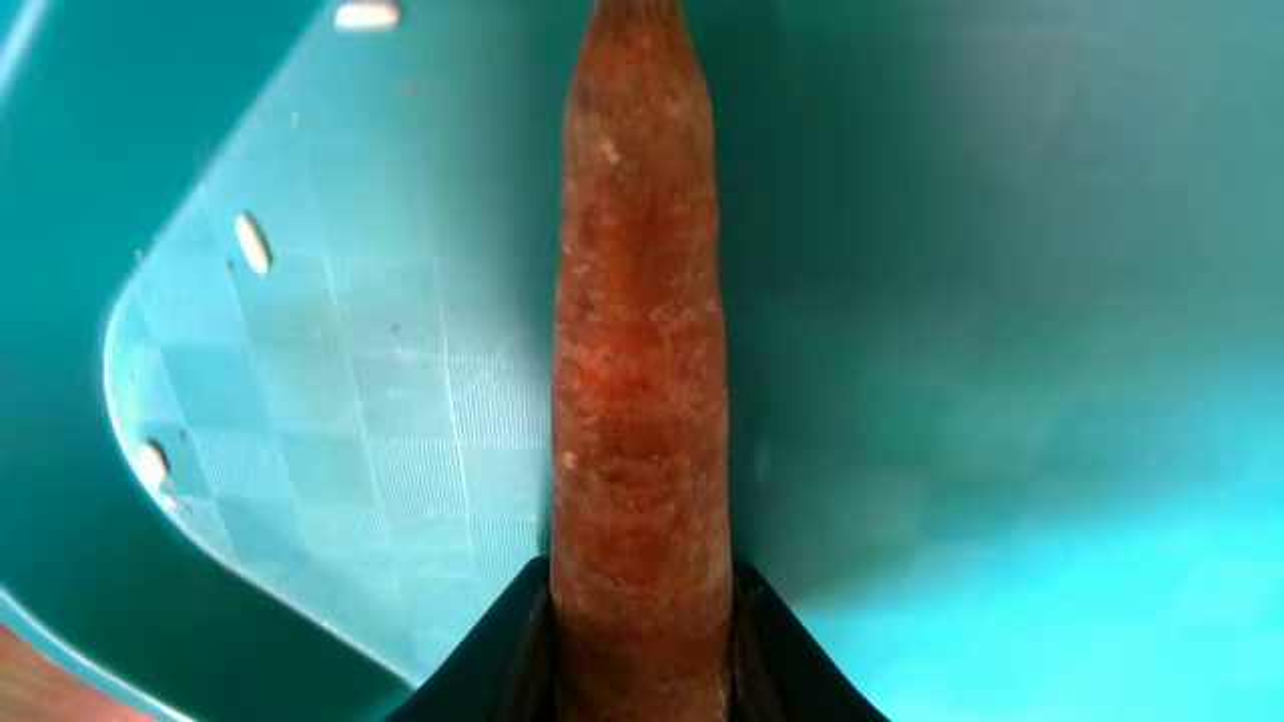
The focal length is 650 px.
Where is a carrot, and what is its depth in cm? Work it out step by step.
Position in the image: (638, 347)
Edge pixels: (554, 361), (723, 361)
Size in pixels = 723 - 554 = 169 px
True size ≈ 1.8 cm
Distance = focal length × true size / size in pixels = 650 × 1.8 / 169 = 6.9 cm
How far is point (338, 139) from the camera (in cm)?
6.8
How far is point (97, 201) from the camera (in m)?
0.07
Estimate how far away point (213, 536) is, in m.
0.10
